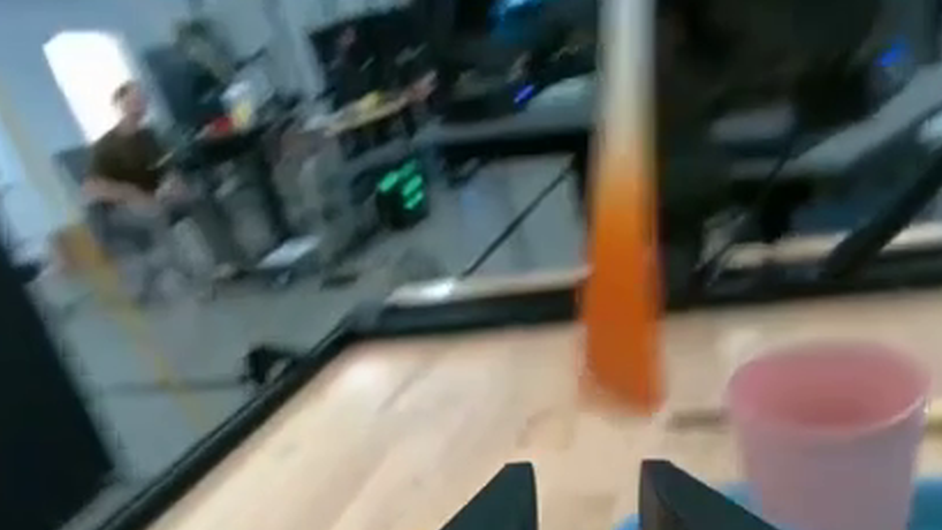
1. What lateral offset separates the pink cup located at [830, 397] from the gripper's fingertips (centimetres)? Roughly is fine.
13cm to the right.
2. depth of the pink cup located at [830, 397]
Measure in centimetres. Roughly is fine.
34cm.
